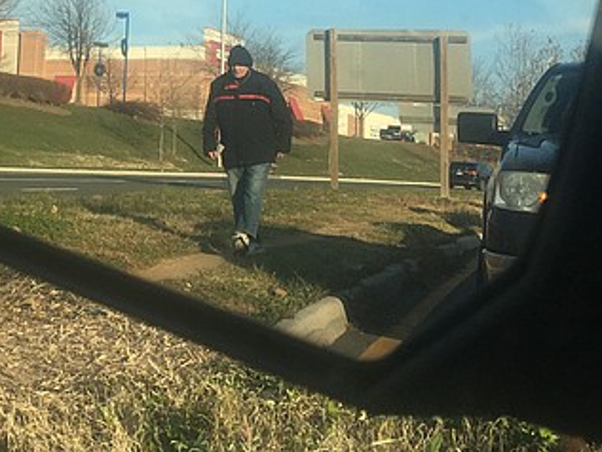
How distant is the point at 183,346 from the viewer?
4861mm

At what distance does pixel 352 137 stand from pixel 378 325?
0.33 m

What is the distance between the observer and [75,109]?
2.69 meters

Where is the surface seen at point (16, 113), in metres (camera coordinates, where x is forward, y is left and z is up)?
(2.74, 0.66, 0.26)

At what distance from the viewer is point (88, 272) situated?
2.39m

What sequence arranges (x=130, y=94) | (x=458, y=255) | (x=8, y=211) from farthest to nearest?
(x=8, y=211), (x=130, y=94), (x=458, y=255)

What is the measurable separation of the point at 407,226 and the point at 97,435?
2090 millimetres

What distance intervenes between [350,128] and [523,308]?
0.40m

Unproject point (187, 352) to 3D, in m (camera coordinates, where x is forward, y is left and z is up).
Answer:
(4.79, 0.46, -0.51)

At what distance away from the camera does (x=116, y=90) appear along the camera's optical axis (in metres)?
2.49

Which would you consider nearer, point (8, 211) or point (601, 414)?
point (601, 414)

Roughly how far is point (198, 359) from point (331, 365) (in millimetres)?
2664

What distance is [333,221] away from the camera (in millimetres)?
2045

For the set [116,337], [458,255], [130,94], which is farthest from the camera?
[116,337]

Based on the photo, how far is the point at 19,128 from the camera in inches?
110

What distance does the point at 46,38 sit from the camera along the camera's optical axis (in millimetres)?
2559

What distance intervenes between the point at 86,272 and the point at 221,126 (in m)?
0.50

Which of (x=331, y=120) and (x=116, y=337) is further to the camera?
(x=116, y=337)

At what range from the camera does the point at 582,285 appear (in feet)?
5.65

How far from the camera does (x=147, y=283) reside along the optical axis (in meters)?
2.33

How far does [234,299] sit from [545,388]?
682 mm

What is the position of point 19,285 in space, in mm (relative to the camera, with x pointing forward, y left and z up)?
(5742, 1366, -293)

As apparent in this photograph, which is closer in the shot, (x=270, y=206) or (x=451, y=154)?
(x=451, y=154)
